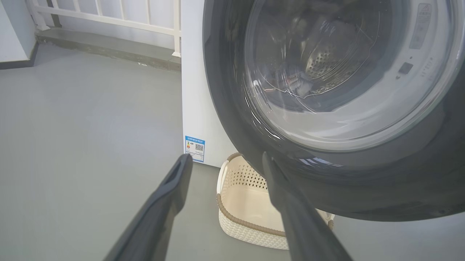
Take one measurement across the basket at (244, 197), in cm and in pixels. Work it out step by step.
True size: about 22.5 cm
Edge pixels: (233, 154), (256, 244)
Size in the image = sqrt((256 - 233)^2 + (244 - 154)^2) = 93 px
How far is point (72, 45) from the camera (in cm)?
114.7
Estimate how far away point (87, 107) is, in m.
0.764
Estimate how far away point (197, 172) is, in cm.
60.3
